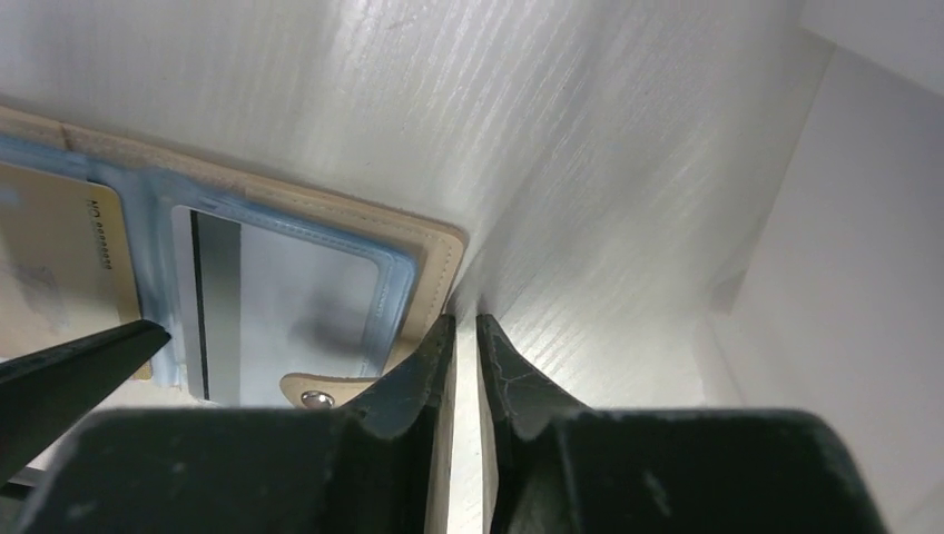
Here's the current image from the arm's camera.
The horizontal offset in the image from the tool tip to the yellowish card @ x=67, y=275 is 113 millimetres left.
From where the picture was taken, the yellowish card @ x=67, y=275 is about 136 millimetres away.
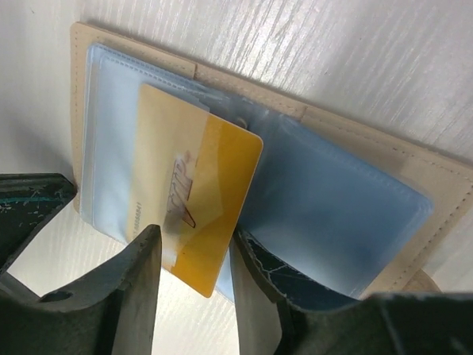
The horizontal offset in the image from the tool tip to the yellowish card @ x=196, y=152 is 1 millimetre right.
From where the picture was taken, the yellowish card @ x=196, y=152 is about 130 millimetres away.
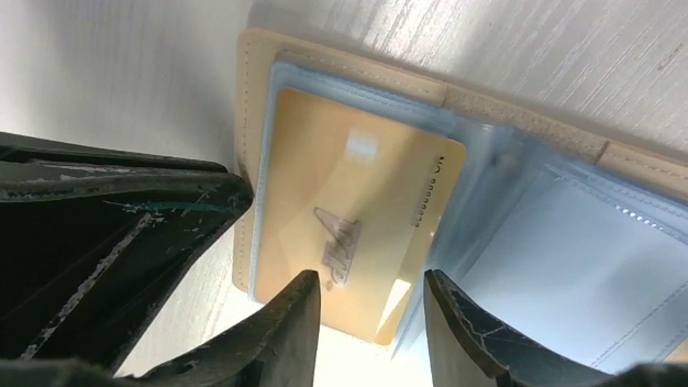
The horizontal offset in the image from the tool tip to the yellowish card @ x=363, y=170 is 2 millimetres left.
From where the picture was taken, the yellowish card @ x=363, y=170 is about 136 millimetres away.
